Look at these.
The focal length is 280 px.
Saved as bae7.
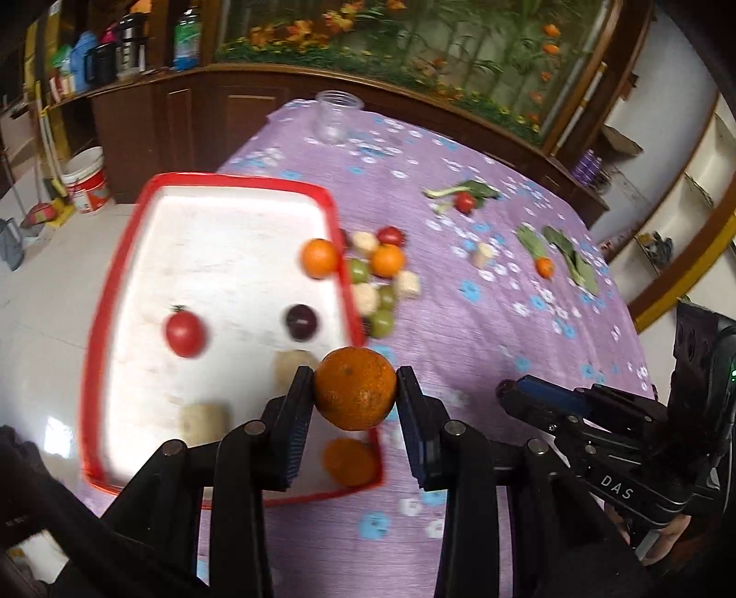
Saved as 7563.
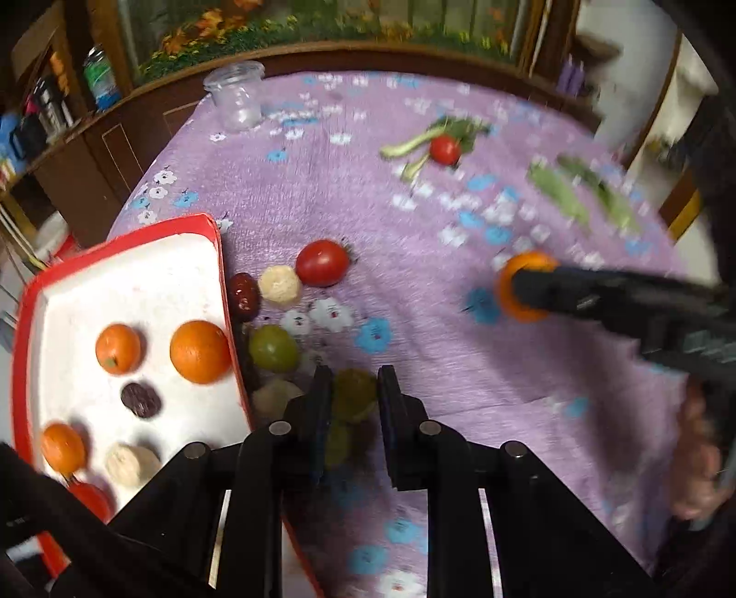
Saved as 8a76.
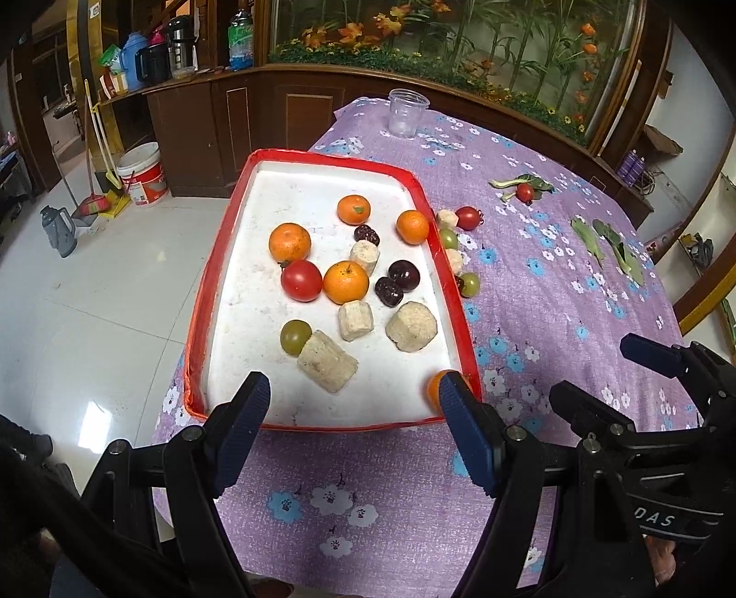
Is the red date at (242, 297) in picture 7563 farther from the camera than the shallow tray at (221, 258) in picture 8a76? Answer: no
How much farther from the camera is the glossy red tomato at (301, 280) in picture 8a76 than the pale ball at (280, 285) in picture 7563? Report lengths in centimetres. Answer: 4.7
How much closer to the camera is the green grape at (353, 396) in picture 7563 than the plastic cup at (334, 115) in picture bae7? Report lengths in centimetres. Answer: 27.0
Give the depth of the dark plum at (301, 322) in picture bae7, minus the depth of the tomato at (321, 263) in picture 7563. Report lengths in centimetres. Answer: 4.3
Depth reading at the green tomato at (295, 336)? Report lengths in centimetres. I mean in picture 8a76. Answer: 19.1
